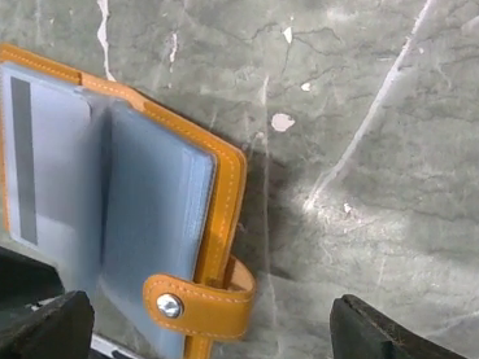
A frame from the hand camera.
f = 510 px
As seen in the photo, from the card holder @ (121, 191) the gripper is off to the right.
With respect to the fingertips, the dark rectangle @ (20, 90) shows up on the left side of the frame.
In image terms, the vertical direction the dark rectangle must move to reach the card holder @ (121, 191) is down.
